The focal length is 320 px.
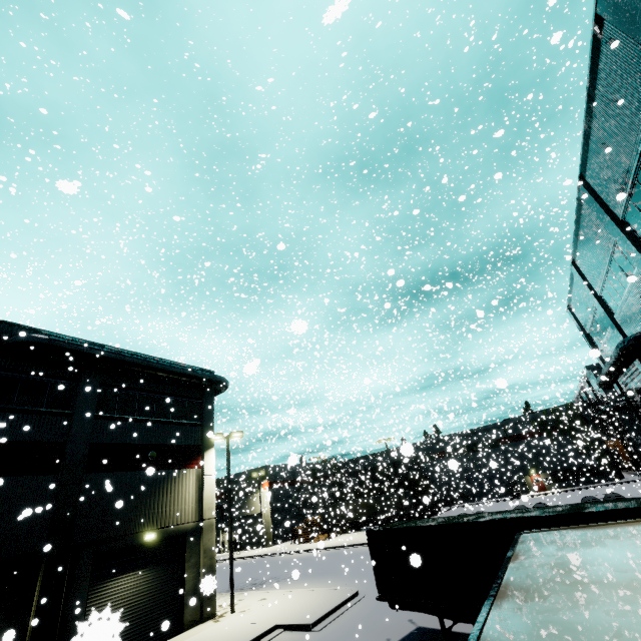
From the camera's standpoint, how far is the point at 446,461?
188 feet

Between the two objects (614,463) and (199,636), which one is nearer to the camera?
(199,636)

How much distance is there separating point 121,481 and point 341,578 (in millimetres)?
16296

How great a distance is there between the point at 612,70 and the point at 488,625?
1398 cm

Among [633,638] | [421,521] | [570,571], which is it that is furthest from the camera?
[421,521]

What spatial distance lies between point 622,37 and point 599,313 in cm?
1738

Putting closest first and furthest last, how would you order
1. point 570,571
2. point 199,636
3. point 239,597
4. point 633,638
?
point 633,638
point 570,571
point 199,636
point 239,597

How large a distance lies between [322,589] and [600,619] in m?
22.5

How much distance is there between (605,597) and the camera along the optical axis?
8.46 feet

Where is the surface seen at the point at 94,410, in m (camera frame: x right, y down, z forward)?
(-12.24, 4.86, 17.38)

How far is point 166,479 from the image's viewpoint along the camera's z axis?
19.2m

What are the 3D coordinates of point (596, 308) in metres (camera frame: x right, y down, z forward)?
(17.78, -0.74, 20.66)

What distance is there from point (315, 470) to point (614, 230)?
60.0m

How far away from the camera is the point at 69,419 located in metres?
16.5

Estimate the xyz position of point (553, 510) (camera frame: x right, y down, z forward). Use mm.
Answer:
(6959, 5672, 9578)

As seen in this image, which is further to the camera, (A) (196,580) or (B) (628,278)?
(A) (196,580)

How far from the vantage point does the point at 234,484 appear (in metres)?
54.2

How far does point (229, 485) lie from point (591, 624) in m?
21.6

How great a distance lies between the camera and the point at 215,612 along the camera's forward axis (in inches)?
722

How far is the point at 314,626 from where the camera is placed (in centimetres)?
1464

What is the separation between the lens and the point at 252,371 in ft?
10.0

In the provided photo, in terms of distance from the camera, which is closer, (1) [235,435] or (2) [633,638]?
(2) [633,638]

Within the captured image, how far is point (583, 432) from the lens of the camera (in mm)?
47969
